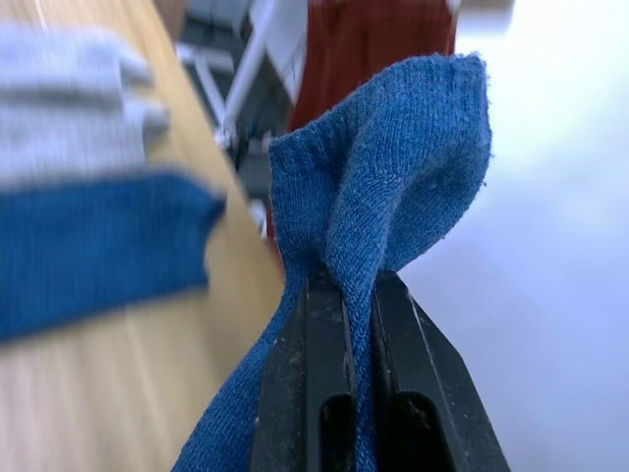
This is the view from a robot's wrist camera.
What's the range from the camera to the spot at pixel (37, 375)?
193 millimeters

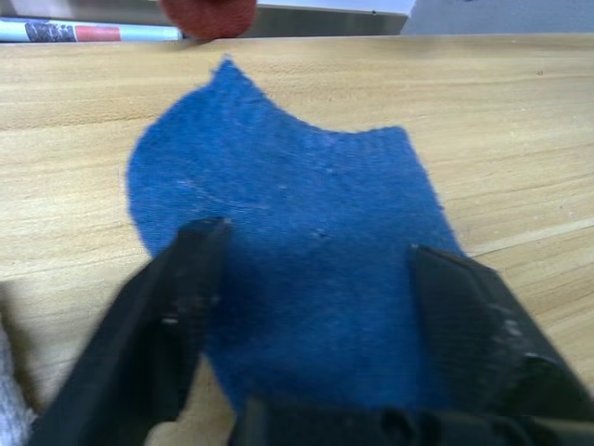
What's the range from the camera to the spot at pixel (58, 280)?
108 millimeters

